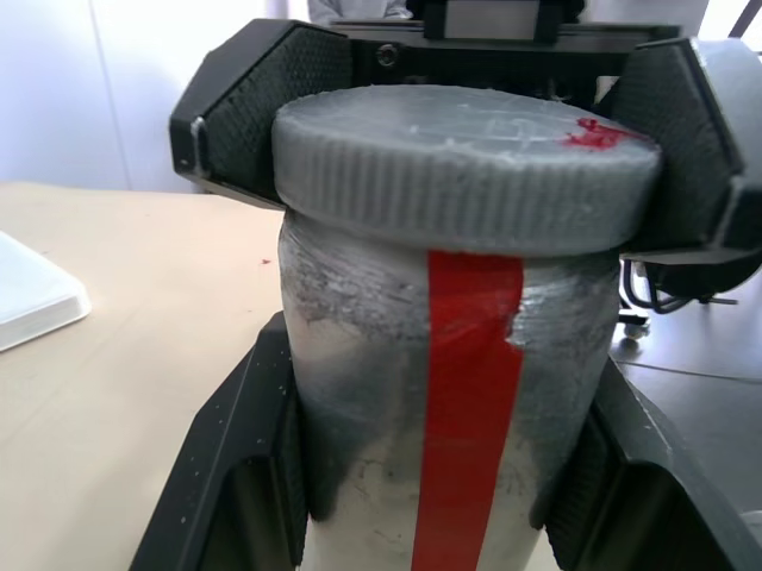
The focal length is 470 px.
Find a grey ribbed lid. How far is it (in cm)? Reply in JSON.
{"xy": [422, 165], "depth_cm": 5.0}
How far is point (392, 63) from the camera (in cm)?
9.6
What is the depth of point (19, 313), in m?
0.356
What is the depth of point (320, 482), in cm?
6.9
